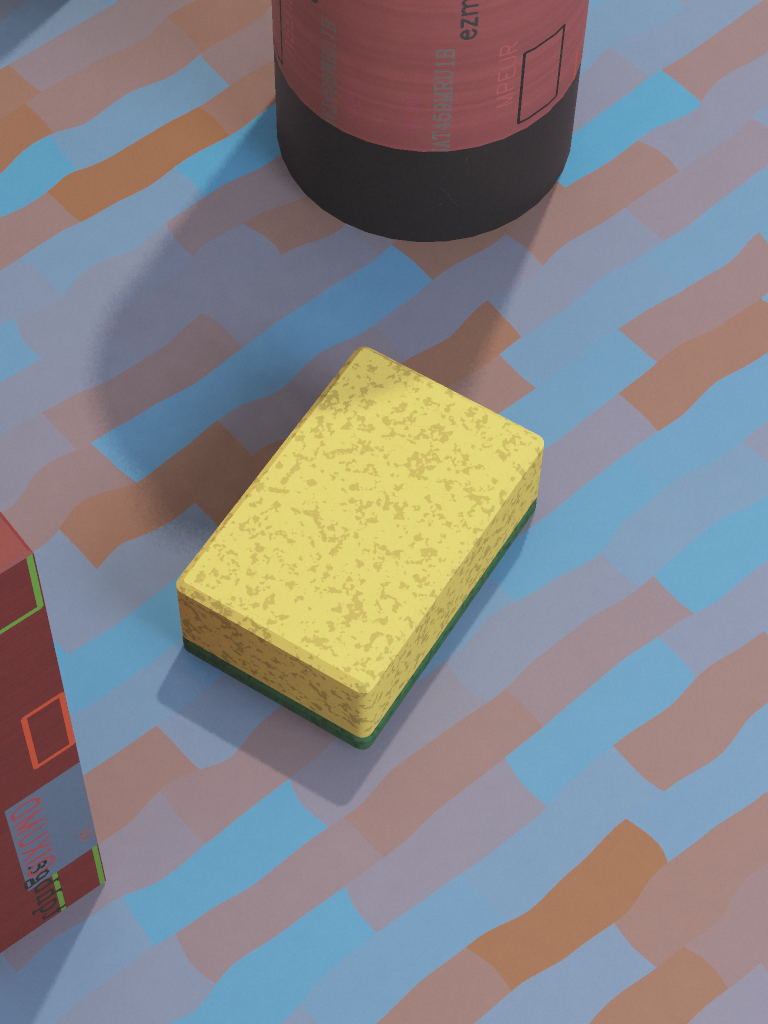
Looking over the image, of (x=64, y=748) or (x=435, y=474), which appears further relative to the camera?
(x=435, y=474)

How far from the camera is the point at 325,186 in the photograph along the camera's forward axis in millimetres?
680

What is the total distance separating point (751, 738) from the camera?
0.603 metres

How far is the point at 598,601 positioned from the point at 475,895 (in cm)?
8.9

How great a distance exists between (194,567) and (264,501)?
1.01 inches

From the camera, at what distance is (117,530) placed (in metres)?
0.633

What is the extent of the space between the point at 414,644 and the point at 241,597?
0.044 metres

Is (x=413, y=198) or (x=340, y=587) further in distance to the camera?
(x=413, y=198)

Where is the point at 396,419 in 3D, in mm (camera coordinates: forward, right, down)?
(611, 3, -24)

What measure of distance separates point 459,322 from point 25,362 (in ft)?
0.399

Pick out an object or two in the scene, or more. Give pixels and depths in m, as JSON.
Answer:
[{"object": "sponge", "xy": [360, 546], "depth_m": 0.592}]

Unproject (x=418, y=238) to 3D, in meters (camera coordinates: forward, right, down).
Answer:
(0.683, 0.010, -0.078)

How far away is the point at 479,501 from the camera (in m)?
0.599

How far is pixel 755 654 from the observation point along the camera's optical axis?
616 millimetres

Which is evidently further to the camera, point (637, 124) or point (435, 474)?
point (637, 124)

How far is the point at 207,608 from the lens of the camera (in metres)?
0.585

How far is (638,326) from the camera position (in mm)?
670

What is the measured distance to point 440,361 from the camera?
663 mm
